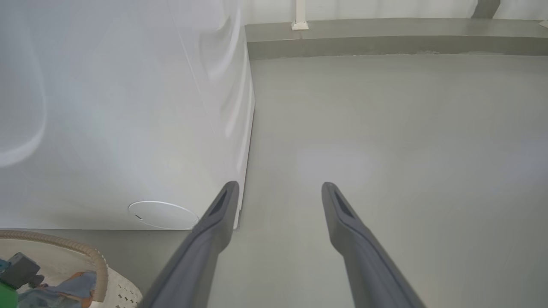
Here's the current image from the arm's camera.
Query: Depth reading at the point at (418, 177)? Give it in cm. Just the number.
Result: 45.5
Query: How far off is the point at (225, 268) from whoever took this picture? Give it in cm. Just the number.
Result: 35.0
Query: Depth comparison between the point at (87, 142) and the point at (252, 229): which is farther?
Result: point at (252, 229)
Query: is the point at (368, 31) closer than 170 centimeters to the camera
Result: Yep
